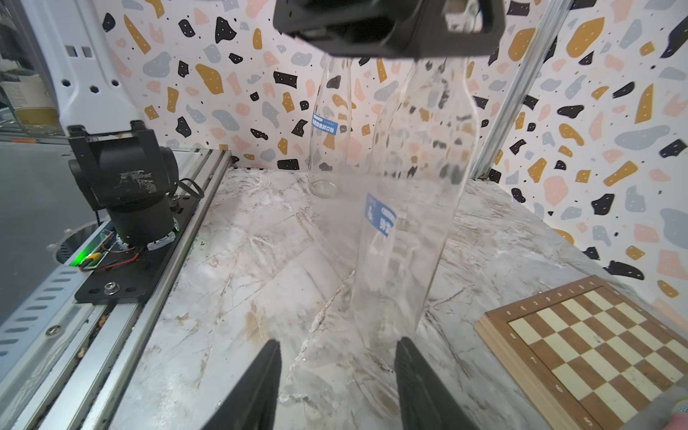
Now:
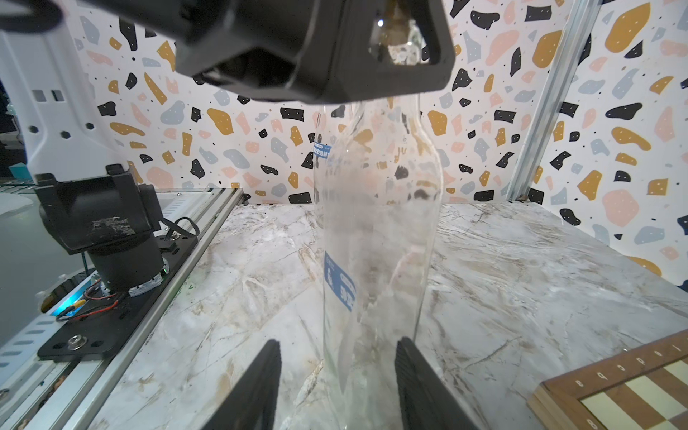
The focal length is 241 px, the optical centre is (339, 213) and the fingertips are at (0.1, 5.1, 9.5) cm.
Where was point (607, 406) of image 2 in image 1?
[523, 325]
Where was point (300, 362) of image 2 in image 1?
[310, 303]
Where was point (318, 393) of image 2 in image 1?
[327, 324]
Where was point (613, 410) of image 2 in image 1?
[526, 327]
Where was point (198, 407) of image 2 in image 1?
[233, 335]
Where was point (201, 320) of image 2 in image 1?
[219, 271]
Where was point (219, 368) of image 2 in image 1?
[244, 308]
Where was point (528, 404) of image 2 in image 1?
[474, 327]
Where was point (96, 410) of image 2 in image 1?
[145, 339]
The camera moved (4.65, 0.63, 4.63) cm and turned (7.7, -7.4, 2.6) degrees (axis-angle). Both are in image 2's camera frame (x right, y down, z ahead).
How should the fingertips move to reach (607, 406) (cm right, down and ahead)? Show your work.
Same point in image 1: (523, 325)
Lens distortion: small
Without the rotation = (523, 325) rotated by (-7.7, 7.4, -2.6) degrees = (604, 374)
Disparity in y = 374 - 406 = -32 px
Pixels from centre = 374 - 213 = 161 px
Depth = (focal length × move down - pixels from centre × move ahead) / disparity = (241 × 0.63 - 161 × 4.63) / (-32) = (151.83 - 745.43) / (-32) = -593.6 / (-32) = 18.6 cm
Right of the camera ≈ 20.8 cm
Down from the camera ≈ 13.9 cm
Offset = (right, down, depth) - fingertips = (20.8, 13.9, 18.6) - (0.1, 5.1, 9.5) = (20.7, 8.8, 9.1) cm
If I closed now, would that point be between the fingertips? no
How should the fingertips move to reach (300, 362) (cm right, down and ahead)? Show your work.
Same point in image 1: (310, 303)
Lens distortion: small
Without the rotation = (310, 303) rotated by (-7.7, 7.4, -2.6) degrees = (346, 342)
Disparity in x = 346 - 300 = 46 px
Pixels from centre = 346 - 339 = 7 px
Depth = (focal length × move right - pixels from centre × move ahead) / disparity = (241 × 4.65 - 7 × 4.63) / 46 = (1120.65 - 32.41) / 46 = 1088.24 / 46 = 23.7 cm
Right of the camera ≈ -3.8 cm
Down from the camera ≈ 13.7 cm
Offset = (right, down, depth) - fingertips = (-3.8, 13.7, 23.7) - (0.1, 5.1, 9.5) = (-3.9, 8.6, 14.2) cm
If I closed now, would that point be between the fingertips? no
